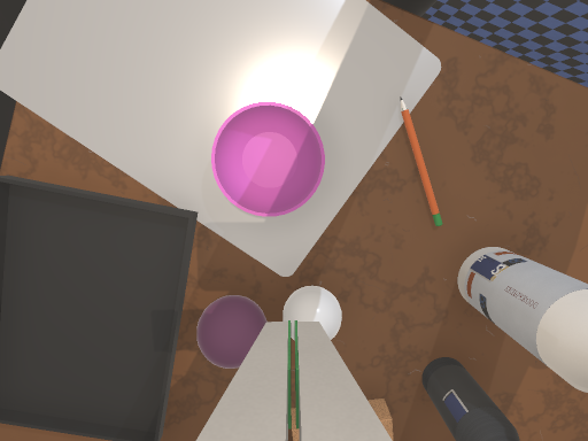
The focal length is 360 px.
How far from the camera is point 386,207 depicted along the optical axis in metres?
0.362

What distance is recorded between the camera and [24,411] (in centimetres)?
38.9

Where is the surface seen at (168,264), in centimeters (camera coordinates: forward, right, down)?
(36.4, -12.6, 4.4)

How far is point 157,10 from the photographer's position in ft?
1.071

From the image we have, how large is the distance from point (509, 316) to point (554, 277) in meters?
0.045

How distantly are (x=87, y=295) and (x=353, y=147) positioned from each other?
0.304 m

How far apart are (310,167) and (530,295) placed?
0.674 feet

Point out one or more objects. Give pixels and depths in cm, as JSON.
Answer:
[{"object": "pen", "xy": [420, 163], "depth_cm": 34.8}, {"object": "tray", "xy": [89, 309], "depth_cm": 37.1}, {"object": "bowl", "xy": [268, 159], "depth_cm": 34.7}, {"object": "bottle", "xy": [532, 308], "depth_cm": 26.8}, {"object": "ball", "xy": [314, 309], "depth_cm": 32.5}]

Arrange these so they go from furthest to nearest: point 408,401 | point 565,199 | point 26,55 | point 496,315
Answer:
point 408,401, point 565,199, point 26,55, point 496,315

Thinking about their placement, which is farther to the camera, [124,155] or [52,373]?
[52,373]

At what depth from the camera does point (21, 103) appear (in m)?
0.338

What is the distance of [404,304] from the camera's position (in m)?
0.381

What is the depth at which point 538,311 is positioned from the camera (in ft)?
0.859

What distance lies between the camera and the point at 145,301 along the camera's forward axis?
37.1cm

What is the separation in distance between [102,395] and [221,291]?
173 millimetres

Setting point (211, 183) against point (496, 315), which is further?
point (211, 183)

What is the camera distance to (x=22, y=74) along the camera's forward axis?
0.333 meters

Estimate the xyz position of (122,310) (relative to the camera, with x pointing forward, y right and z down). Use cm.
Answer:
(37.2, -17.6, 9.2)
